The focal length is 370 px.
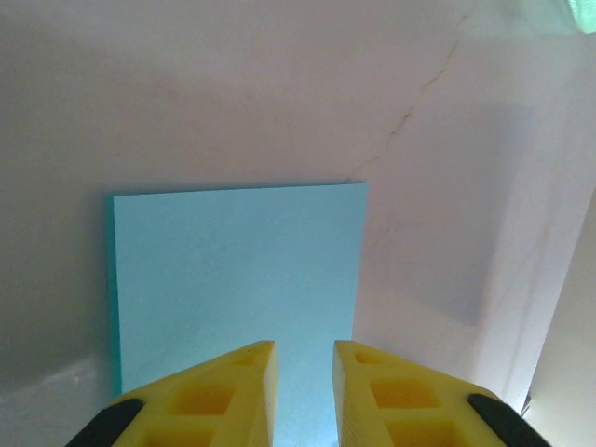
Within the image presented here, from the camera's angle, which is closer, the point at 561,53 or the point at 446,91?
the point at 446,91

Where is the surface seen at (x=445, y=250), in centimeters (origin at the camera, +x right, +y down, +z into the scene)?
(8.8, 1.7, 21.9)

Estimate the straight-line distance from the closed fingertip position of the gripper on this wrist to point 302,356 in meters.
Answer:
0.059

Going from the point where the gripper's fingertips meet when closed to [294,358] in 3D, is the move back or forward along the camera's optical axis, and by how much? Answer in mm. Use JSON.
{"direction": "forward", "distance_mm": 53}

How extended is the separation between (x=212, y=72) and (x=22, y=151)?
46 millimetres

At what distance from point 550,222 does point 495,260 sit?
14.7 cm

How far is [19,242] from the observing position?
0.243ft

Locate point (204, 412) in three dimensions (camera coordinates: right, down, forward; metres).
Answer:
(-0.018, 0.036, 0.070)

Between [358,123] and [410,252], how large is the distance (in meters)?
0.082

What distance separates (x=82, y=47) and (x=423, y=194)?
15.3 centimetres

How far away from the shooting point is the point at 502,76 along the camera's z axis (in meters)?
0.208

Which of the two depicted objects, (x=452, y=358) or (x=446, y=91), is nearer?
(x=446, y=91)

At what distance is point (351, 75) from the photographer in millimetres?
126

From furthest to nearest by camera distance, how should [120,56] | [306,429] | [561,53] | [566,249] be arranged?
[566,249]
[561,53]
[306,429]
[120,56]

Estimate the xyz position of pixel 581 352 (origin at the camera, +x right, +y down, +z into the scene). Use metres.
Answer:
(0.446, 0.204, 0.572)

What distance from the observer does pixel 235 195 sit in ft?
0.349

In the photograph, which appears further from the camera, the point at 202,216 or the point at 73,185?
the point at 202,216

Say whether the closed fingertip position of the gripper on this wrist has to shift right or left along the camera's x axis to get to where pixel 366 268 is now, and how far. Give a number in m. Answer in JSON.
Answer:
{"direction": "right", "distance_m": 0.029}

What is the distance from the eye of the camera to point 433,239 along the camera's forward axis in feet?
0.665

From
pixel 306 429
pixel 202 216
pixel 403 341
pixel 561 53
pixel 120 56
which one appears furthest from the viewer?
pixel 561 53

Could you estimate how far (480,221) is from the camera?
24.5cm

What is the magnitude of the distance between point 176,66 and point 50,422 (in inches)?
3.57

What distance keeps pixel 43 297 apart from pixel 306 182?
0.263 feet

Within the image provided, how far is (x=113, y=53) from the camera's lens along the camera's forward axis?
3.01 inches

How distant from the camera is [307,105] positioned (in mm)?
116

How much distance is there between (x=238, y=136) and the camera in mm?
102

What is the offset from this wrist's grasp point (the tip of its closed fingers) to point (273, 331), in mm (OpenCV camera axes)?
(-11, 5, 40)
